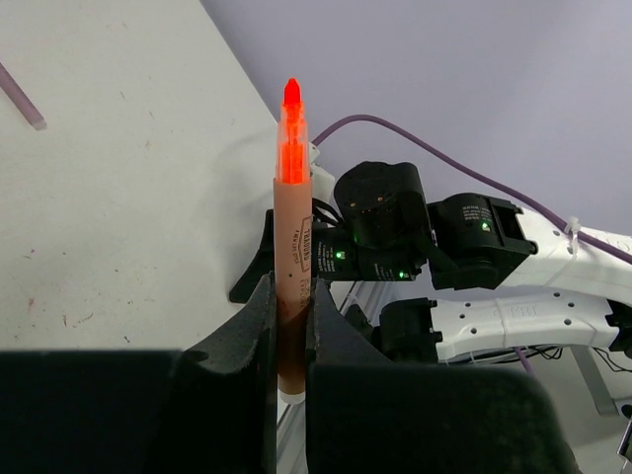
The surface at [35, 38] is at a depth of 0.381 m.
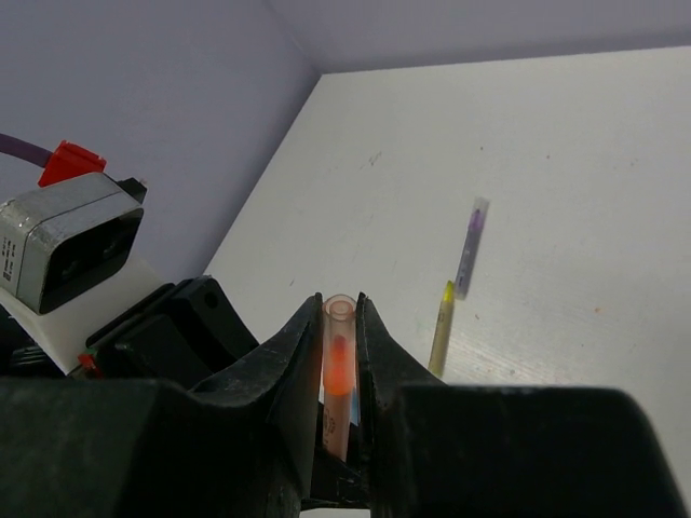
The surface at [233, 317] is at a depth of 0.202 m.
